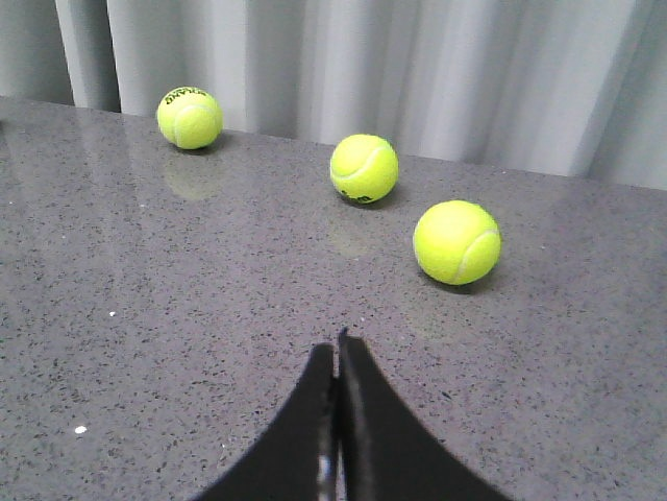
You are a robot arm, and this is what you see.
Relative to the camera, is point <439, 467> nearer than point <643, 407>?
Answer: Yes
Of point <218, 294> and point <496, 66>, which has the smaller depth? Tell me briefly.
Answer: Point <218, 294>, by the look of it.
Could you estimate how far point <433, 363> is from the camera? Tell me briefly.
Answer: Estimated at 34.4 cm.
Depth to point <467, 474>, please. Tell me briefly.
Answer: That's 6.6 cm.
Depth estimate for point <435, 58>, please. Tell me briefly.
Answer: 58.1 cm or so.
